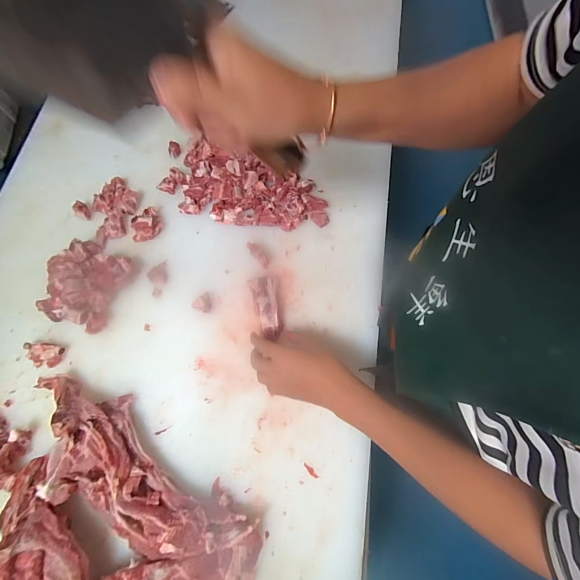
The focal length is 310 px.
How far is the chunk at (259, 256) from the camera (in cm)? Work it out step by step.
Endpoints: (248, 243), (269, 266)
Actual span: about 5.9 cm
Span in the image = sqrt((269 - 248)^2 + (266 - 243)^2) = 31 px
Distance from the camera = focal length * actual span / span in the image = 310 * 5.9 / 31 = 59.0 cm
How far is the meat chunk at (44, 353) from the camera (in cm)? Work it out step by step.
Endpoints: (23, 347), (66, 347)
Actual span: about 7.2 cm
Span in the image = 66 - 23 = 43 px
Distance from the camera = focal length * actual span / span in the image = 310 * 7.2 / 43 = 51.9 cm
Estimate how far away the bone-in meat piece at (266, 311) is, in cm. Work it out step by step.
Endpoints: (262, 275), (273, 340)
Actual span: about 11.4 cm
Span in the image = sqrt((273 - 262)^2 + (340 - 275)^2) = 66 px
Distance from the camera = focal length * actual span / span in the image = 310 * 11.4 / 66 = 53.5 cm
